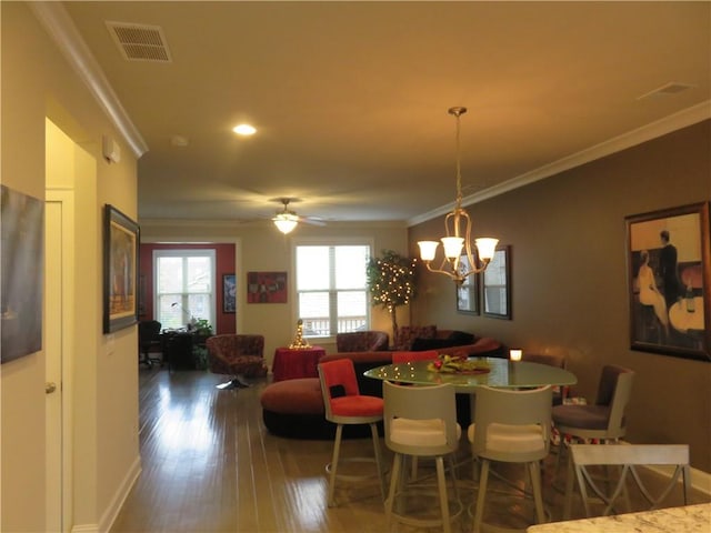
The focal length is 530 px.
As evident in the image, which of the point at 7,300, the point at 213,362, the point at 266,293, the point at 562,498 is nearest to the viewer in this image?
the point at 7,300

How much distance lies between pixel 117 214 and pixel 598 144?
12.6 ft

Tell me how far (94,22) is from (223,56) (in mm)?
594

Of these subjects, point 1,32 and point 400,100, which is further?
point 400,100

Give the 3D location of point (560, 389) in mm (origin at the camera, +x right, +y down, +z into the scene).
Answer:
(1744, 1045, 4520)

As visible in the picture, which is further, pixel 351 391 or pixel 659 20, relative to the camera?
pixel 351 391

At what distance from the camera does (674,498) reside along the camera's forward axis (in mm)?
3479

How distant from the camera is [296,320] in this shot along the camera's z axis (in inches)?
378

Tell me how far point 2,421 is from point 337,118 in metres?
2.70

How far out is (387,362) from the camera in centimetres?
492

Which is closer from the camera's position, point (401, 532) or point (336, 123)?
point (401, 532)

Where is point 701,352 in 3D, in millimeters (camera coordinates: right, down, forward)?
(2379, 592, 3650)

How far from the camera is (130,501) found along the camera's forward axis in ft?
12.1

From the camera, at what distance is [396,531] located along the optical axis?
127 inches

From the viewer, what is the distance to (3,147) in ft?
5.73

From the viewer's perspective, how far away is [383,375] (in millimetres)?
3561

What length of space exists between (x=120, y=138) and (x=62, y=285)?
1198 millimetres

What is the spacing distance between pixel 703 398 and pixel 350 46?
3338 millimetres

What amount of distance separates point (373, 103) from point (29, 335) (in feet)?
7.78

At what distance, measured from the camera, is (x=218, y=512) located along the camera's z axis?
3.53 m

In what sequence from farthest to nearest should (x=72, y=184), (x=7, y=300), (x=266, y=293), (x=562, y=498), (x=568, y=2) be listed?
(x=266, y=293) → (x=562, y=498) → (x=72, y=184) → (x=568, y=2) → (x=7, y=300)

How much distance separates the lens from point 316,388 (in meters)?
5.32

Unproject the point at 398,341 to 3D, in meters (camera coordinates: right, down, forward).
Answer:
(0.71, 1.24, 8.77)
